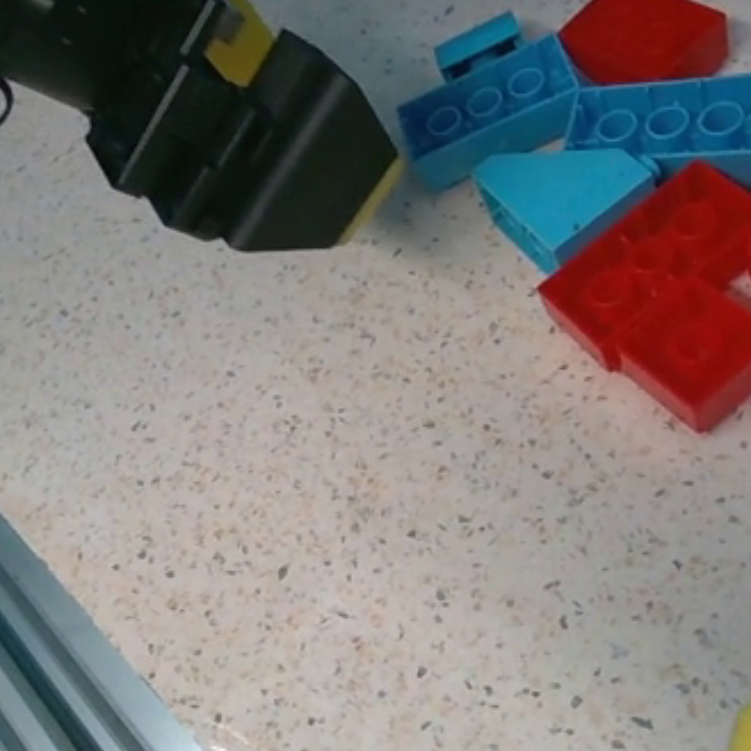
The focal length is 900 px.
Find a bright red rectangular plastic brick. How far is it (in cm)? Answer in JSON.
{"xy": [701, 350], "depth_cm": 25.4}
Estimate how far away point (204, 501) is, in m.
0.345
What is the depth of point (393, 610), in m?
0.290
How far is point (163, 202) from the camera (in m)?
0.268
